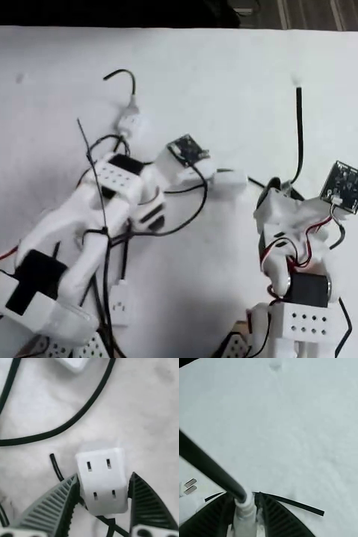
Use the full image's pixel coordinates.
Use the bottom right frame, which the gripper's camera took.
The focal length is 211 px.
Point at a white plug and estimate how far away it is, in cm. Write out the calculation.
Pixel: (243, 524)
Opposite edges: (233, 519), (257, 523)
Span in the image = √((257 − 233)² + (523 − 519)²) = 24 px
Actual span ≈ 1.4 cm
Distance = focal length × actual span / span in the image = 211 × 1.4 / 24 = 12.3 cm
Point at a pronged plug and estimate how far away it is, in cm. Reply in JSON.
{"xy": [186, 486], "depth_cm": 24.7}
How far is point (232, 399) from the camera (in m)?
0.310
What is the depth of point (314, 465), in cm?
22.6
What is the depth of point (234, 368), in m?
0.341
